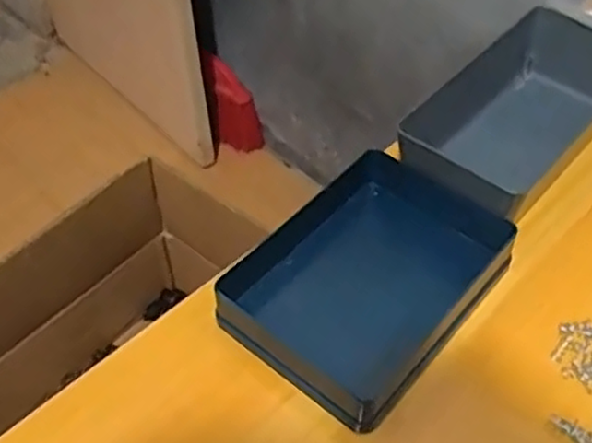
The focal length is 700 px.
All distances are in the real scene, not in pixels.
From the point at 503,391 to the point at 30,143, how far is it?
1.262 metres

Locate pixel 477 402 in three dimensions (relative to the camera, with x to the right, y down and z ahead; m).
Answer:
(0.093, 0.093, 0.357)

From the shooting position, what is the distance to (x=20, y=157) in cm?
141.2

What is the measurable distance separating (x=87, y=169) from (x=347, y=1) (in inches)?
32.88

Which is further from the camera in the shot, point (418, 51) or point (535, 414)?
point (418, 51)

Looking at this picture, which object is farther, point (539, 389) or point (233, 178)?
point (233, 178)

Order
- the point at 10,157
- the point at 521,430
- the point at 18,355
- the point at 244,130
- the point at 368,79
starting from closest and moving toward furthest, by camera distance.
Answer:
the point at 521,430, the point at 18,355, the point at 368,79, the point at 244,130, the point at 10,157

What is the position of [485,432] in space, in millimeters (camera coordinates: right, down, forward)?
(95, 105, 347)

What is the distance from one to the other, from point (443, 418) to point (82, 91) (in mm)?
1271

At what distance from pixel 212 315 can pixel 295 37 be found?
2.404 feet

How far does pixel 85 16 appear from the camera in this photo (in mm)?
1443

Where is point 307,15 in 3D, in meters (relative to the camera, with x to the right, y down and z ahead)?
(0.016, -0.292, 0.984)

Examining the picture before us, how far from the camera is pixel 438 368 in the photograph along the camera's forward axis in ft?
1.211

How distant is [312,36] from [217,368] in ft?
2.371

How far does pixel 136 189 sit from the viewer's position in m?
0.827

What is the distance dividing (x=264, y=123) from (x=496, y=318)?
0.860 metres

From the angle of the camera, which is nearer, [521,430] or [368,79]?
[521,430]

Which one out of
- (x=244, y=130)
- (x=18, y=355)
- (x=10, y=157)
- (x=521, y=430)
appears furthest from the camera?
(x=10, y=157)

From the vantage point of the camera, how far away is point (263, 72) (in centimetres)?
114.2

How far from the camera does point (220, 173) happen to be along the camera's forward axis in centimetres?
123.9

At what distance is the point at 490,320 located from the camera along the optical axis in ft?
1.283

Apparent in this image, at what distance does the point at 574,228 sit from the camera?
1.438 feet

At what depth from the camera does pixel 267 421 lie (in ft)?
1.149
